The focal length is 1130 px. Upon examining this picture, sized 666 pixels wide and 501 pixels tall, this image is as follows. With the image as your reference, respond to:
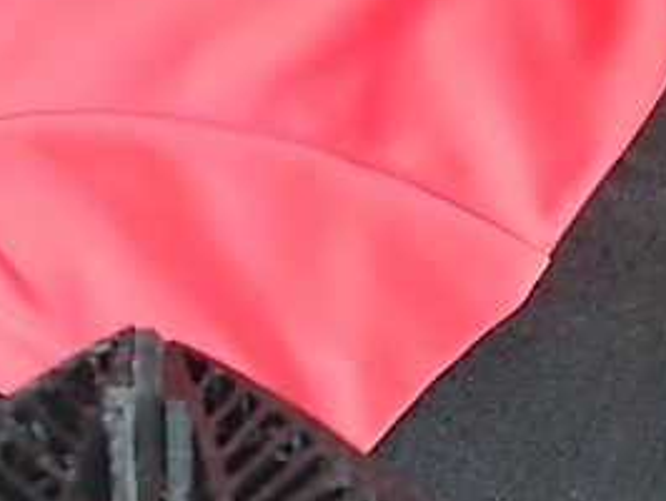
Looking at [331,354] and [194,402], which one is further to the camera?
[331,354]

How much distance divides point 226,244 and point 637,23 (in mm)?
100

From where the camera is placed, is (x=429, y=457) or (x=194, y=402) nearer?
(x=194, y=402)

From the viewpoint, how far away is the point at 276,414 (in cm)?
11.9

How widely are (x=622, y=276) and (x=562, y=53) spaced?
0.056 meters

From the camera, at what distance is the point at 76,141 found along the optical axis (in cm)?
24.3

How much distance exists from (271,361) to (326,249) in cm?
2.9

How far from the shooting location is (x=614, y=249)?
27.4 centimetres

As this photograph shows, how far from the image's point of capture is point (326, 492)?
10.8 cm

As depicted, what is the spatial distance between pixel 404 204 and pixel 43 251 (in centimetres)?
8.1

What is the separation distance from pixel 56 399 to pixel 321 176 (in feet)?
0.459

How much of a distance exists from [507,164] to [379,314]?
0.044 metres

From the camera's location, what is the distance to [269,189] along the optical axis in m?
0.252

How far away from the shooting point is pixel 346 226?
0.846 feet

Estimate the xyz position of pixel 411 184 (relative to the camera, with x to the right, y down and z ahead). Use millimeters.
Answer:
(17, -15, 256)

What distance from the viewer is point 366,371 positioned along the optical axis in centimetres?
26.7

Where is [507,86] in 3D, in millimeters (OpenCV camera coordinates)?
(38, -36, 254)

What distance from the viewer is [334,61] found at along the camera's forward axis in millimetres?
249

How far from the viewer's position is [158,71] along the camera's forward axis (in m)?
0.242

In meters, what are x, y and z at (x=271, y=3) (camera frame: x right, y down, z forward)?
(-0.013, -0.053, 0.242)
